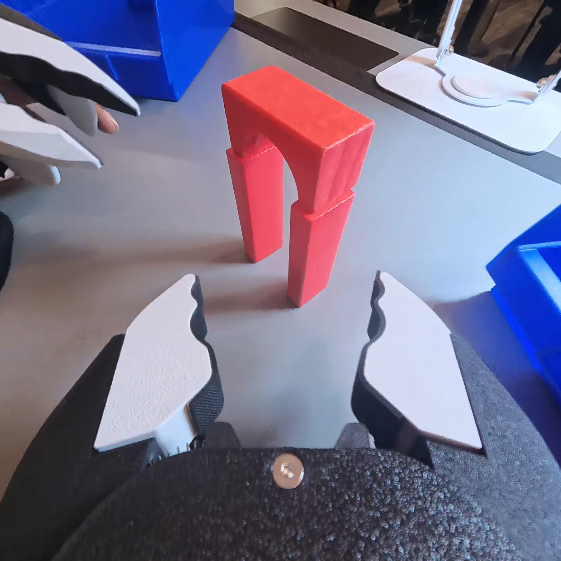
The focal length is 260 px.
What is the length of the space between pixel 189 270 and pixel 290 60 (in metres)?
0.375

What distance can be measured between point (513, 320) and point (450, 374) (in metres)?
0.161

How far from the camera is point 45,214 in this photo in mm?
238

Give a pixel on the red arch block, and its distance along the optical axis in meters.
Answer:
[296, 120], 0.099 meters

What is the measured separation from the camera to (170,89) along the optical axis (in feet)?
1.030

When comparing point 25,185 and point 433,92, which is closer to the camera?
point 25,185

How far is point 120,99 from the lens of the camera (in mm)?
178

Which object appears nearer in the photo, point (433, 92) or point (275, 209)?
point (275, 209)

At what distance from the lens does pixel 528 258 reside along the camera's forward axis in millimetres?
152

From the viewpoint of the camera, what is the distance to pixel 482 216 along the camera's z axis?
0.239 metres

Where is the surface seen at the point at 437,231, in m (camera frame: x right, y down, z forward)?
(0.140, -0.042, 0.229)

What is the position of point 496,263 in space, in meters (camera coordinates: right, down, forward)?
(0.144, -0.011, 0.169)

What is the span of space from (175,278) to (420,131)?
0.317 m

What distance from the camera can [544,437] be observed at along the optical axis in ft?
0.486

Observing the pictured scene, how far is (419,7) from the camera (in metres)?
1.456

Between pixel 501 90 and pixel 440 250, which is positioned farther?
pixel 501 90

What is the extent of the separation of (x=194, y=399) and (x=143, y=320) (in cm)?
4.2

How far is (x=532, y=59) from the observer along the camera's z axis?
1378 millimetres
